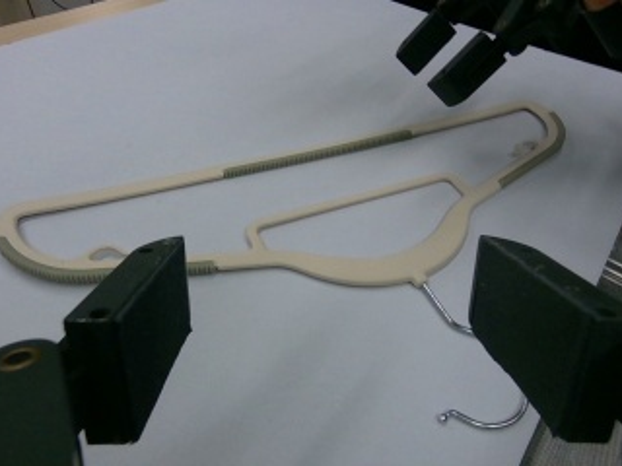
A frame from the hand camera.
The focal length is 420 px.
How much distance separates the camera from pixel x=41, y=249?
225mm.

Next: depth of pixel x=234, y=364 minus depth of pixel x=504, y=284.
104mm.

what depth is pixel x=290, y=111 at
344mm.

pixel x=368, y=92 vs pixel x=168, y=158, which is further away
Pixel x=368, y=92.

